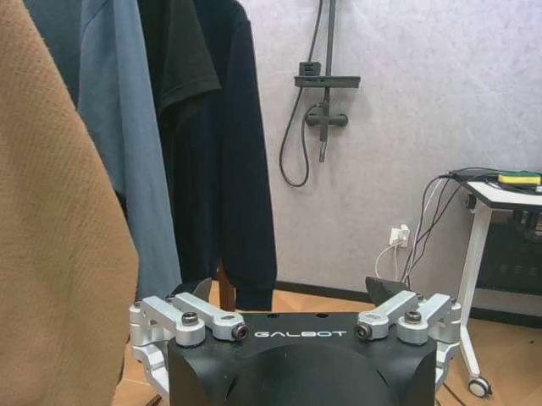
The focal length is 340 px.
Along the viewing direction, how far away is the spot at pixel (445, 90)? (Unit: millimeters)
1400 millimeters.
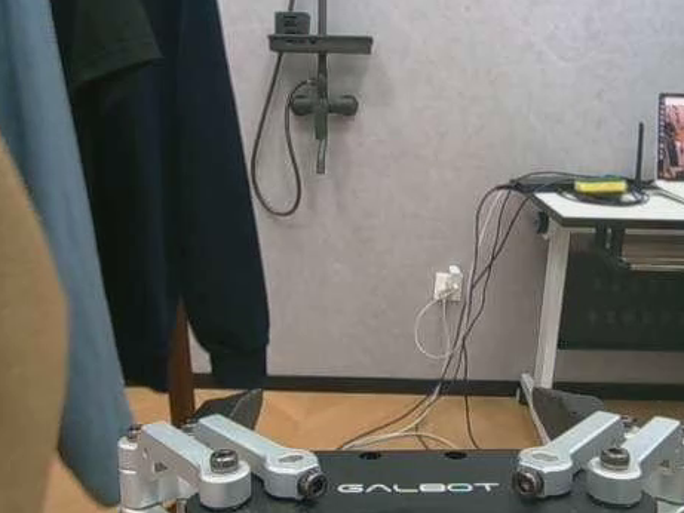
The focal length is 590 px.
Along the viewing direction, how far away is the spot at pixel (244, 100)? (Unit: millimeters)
1682 millimeters.
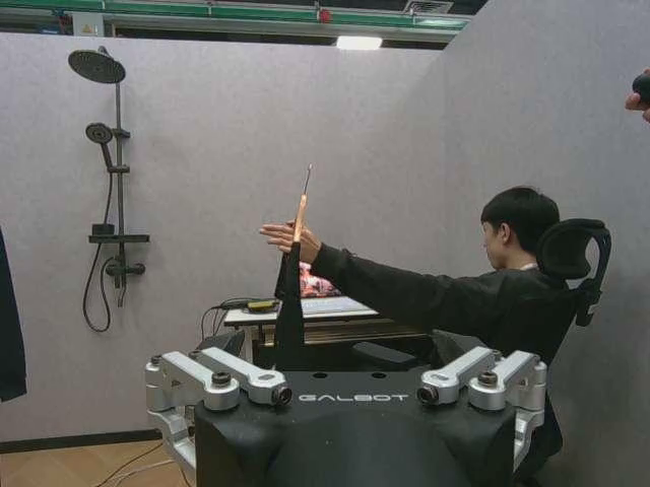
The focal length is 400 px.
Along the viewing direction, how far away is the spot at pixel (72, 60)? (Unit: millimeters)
1671 millimeters.
